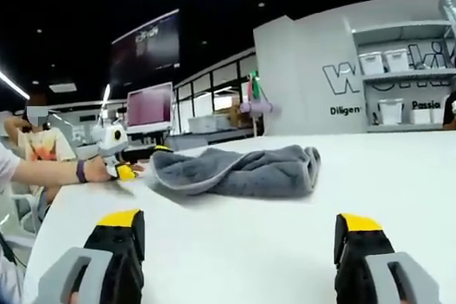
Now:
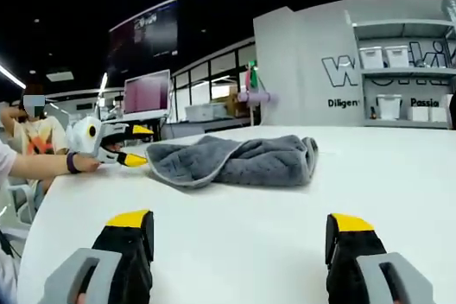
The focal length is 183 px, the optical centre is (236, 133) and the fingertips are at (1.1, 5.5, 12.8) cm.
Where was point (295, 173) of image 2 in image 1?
[297, 183]
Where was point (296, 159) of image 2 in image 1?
[298, 170]
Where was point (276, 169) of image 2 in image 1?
[279, 180]
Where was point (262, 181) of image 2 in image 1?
[265, 192]
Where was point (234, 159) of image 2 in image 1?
[237, 171]
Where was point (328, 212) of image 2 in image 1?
[337, 212]
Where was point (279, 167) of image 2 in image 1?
[281, 178]
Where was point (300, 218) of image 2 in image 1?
[304, 227]
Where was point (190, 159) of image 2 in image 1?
[194, 170]
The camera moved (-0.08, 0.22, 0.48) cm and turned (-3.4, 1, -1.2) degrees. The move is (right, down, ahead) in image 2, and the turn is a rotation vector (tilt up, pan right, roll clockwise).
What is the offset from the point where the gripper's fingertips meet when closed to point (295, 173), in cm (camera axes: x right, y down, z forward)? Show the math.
Match in image 1: (297, 183)
Lens distortion: small
Without the rotation = (297, 183) rotated by (3.4, -1, 1.2) degrees = (292, 172)
Disparity in x = 292 - 295 = -3 px, too small to triangulate
Depth: about 23.1 cm
Right of the camera: about 7.9 cm
Down from the camera: about 5.3 cm
From the fingertips = (right, down, depth) - fingertips = (7.9, 5.3, 23.1) - (1.1, 5.5, 12.8) = (6.8, -0.2, 10.3) cm
If I closed now, would that point be between the fingertips? no
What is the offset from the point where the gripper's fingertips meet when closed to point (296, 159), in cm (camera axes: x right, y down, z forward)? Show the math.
Match in image 1: (298, 170)
Lens distortion: small
Without the rotation = (298, 170) rotated by (3.4, -1, 1.2) degrees = (293, 160)
Disparity in x = 293 - 296 = -3 px, too small to triangulate
Depth: about 22.9 cm
Right of the camera: about 7.8 cm
Down from the camera: about 3.5 cm
From the fingertips = (right, down, depth) - fingertips = (7.8, 3.5, 22.9) - (1.1, 5.5, 12.8) = (6.7, -2.0, 10.1) cm
If I closed now, would that point be between the fingertips? no
